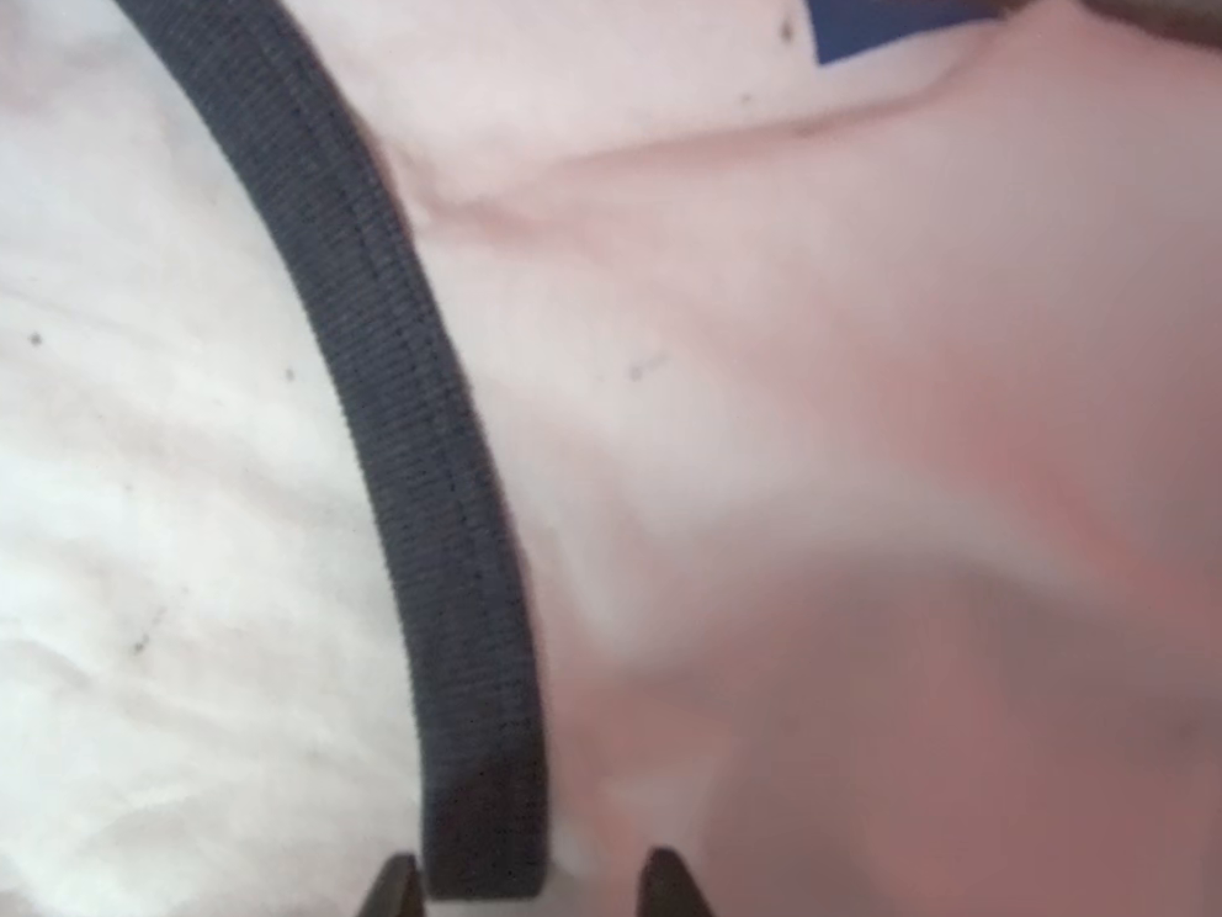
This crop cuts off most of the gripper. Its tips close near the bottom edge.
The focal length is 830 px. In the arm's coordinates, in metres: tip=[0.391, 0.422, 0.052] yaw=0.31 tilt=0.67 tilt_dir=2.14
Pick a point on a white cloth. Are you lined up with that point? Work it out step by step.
White cloth: at (62, 700)
Where the gripper would land if lowered vertically: (533, 868)
Offset right in the image ≈ -0.062 m
Offset up in the image ≈ 0.020 m
Image right, in the arm's axes = (cos(yaw), sin(yaw)) = (cos(0.31), sin(0.31)) = (0.952, 0.305)
Image up, in the arm's axes = (-sin(yaw), cos(yaw)) = (-0.305, 0.952)
Move = offset right × image right + offset up × image up = -0.062 × (0.952, 0.305) + 0.020 × (-0.305, 0.952) = (-0.065, 0.000) m
Target = tip + move = (0.391, 0.422) + (-0.065, 0.000) = (0.326, 0.422) m
Distance to move = √((-0.065)² + 0.000²) = 0.065 m
Lined up (within 0.02 m)? 0.065 ≥ 0.02, so no
